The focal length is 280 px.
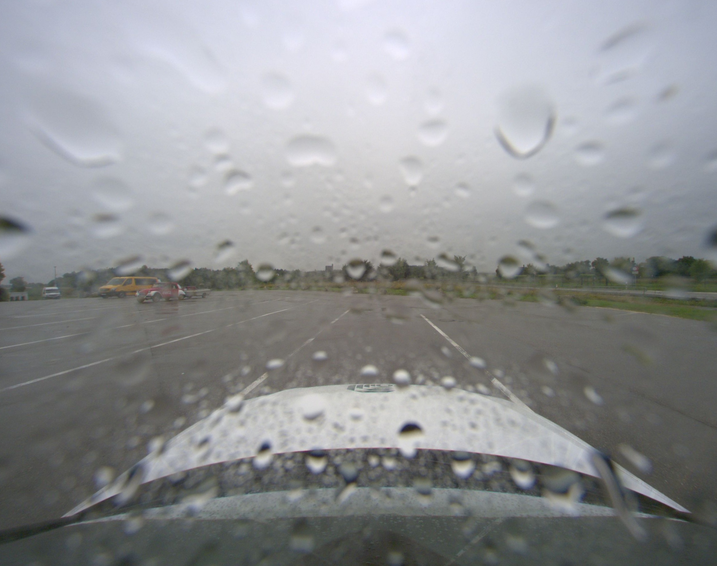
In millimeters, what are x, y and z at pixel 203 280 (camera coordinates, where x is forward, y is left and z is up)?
(76606, 41805, 742)

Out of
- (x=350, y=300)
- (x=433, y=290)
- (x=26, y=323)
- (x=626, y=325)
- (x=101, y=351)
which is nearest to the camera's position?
(x=101, y=351)

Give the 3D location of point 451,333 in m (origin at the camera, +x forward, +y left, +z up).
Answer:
(7.71, -2.59, -1.40)

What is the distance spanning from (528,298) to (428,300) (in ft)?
20.7

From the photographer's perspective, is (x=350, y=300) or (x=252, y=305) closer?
(x=252, y=305)

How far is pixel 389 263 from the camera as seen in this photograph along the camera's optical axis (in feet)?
207

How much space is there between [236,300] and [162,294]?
5.33m

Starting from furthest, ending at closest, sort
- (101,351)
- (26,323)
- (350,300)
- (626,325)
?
(350,300) → (26,323) → (626,325) → (101,351)

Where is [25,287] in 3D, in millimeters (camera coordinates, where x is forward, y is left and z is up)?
(71716, 82534, -1025)

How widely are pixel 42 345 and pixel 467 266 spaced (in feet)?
240

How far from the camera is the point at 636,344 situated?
5.85 m

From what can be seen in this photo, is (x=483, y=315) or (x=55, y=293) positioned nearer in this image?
(x=483, y=315)

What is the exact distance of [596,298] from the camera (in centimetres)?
1586

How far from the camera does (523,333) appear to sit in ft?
24.7

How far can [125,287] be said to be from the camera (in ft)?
99.9

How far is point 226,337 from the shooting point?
7.87 meters

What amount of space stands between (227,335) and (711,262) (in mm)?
102043

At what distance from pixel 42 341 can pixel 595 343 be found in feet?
44.9

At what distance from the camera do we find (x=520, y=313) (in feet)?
37.6

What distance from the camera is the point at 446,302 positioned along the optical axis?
57.7 feet

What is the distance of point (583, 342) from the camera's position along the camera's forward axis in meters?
6.25

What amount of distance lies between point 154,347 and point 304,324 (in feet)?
14.2

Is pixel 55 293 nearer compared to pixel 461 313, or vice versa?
pixel 461 313
